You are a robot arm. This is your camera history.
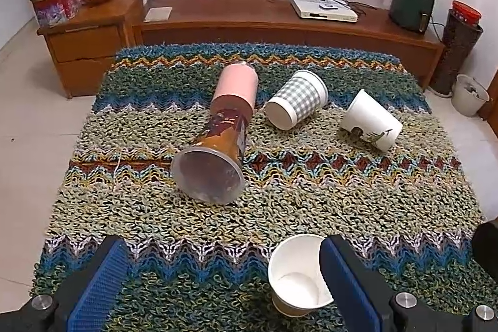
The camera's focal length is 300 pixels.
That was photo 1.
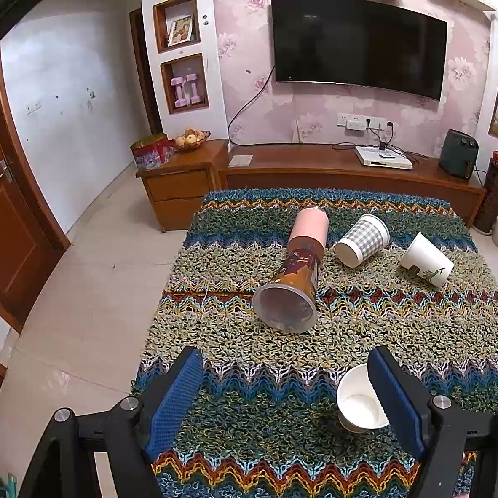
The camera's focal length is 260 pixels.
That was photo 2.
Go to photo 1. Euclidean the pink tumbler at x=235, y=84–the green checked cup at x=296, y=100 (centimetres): 9.3
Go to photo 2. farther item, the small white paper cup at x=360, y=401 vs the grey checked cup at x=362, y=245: grey checked cup
